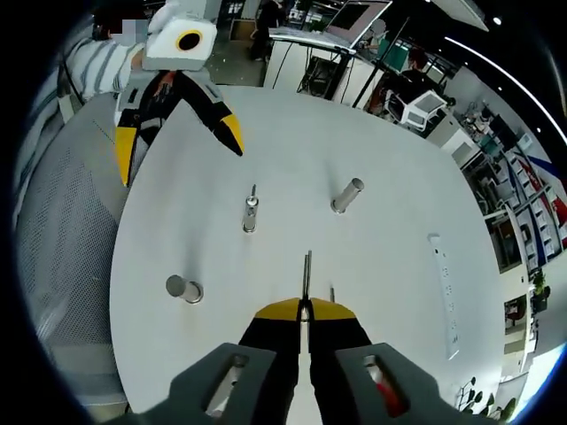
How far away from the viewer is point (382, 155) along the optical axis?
41.9 centimetres

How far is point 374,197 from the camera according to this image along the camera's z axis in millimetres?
334

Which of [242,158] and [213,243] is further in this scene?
[242,158]

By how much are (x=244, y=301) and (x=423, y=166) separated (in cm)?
61.1

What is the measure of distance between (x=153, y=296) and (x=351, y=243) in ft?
0.922

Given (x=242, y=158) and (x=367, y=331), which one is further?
(x=242, y=158)

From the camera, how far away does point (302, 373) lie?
16.7 cm

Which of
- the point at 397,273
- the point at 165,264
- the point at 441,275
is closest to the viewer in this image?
the point at 165,264

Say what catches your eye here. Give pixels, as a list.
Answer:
- cotter pin [307,270]

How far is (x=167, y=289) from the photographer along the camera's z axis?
0.123 metres

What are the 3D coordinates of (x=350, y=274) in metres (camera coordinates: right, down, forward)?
(0.077, 0.082, 0.247)

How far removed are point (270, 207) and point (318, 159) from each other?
0.143 m

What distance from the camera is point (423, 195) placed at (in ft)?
1.317

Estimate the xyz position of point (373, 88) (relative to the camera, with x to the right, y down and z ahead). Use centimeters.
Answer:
(83.6, -137.6, 153.4)

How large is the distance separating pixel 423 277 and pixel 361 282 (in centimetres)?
15.1

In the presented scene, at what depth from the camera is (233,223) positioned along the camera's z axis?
237 mm

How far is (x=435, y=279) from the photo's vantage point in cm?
28.7

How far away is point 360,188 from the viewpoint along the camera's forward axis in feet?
0.789
